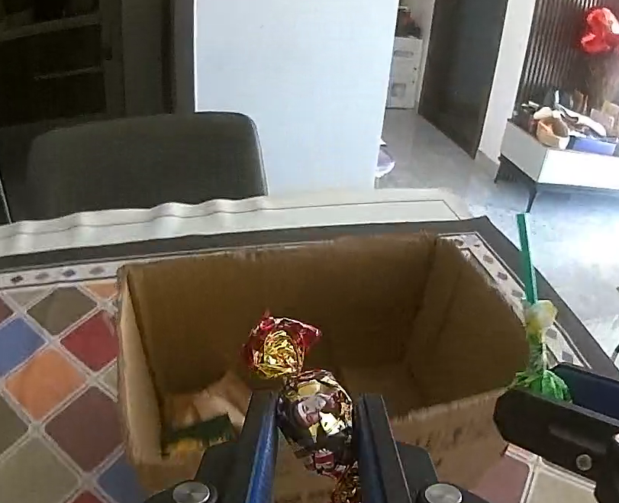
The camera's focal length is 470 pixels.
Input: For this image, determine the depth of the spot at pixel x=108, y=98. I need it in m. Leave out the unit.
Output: 1.477
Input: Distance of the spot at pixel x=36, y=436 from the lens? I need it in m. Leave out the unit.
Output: 0.330
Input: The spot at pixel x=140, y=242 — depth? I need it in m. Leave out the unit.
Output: 0.580
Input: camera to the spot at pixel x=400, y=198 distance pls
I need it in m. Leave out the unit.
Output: 0.720
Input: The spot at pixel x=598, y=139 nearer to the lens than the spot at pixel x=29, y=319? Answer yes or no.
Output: no
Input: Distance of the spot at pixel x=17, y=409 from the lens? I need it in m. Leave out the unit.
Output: 0.348
